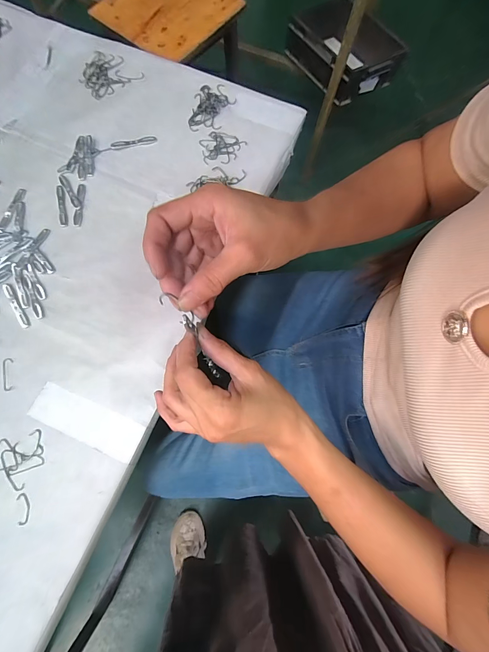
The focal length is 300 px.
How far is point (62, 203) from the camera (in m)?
0.435
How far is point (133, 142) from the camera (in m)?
0.461
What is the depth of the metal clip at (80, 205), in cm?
43.6
